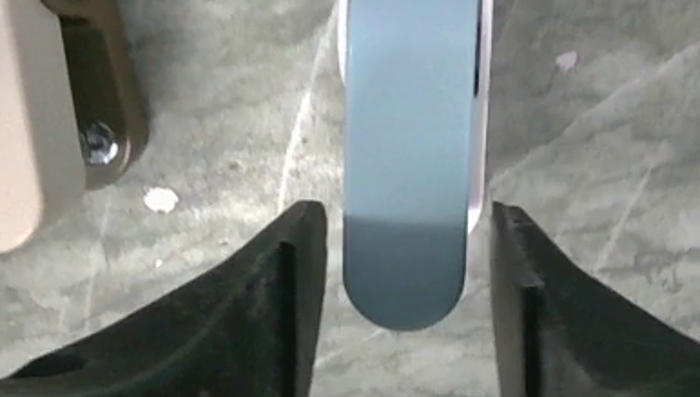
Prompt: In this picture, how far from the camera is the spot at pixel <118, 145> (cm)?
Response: It's roughly 17.6 centimetres from the lens.

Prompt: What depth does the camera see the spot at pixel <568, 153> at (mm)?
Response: The spot at pixel <568, 153> sits about 168 millimetres away.

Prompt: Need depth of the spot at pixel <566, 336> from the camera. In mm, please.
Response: 80 millimetres from the camera.

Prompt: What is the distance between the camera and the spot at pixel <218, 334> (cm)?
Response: Roughly 8.9 centimetres from the viewpoint.

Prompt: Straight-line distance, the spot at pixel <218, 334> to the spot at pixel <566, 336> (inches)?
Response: Close to 1.5 inches.

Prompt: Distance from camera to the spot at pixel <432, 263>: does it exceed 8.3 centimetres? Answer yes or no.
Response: yes

